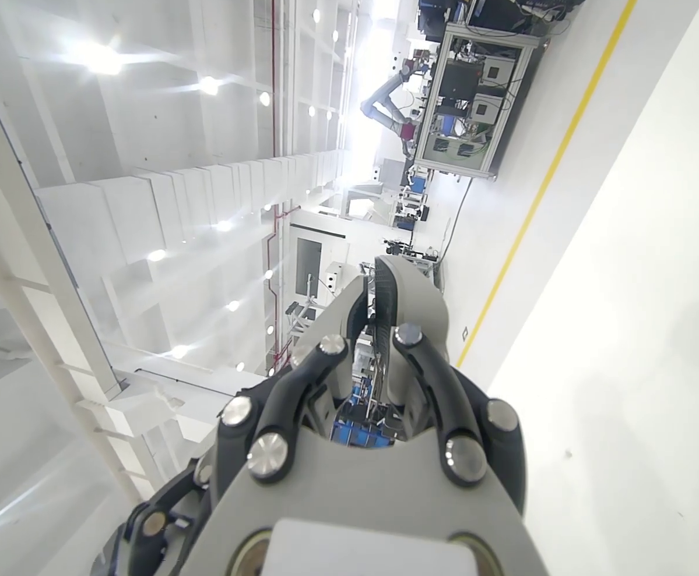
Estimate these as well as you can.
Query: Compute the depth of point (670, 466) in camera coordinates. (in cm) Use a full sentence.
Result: Point (670, 466) sits 17.8 cm from the camera.
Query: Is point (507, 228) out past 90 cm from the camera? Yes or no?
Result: yes
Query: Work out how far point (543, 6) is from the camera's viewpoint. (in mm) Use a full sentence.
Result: In this image, the depth of point (543, 6) is roughly 1744 mm.
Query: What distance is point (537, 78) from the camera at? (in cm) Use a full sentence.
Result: From where the picture was taken, point (537, 78) is about 211.2 cm away.
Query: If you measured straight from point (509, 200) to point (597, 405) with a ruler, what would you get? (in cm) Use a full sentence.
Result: The actual distance between point (509, 200) and point (597, 405) is close to 248.6 cm.
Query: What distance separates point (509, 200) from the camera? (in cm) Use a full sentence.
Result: The camera sees point (509, 200) at a depth of 220.9 cm.
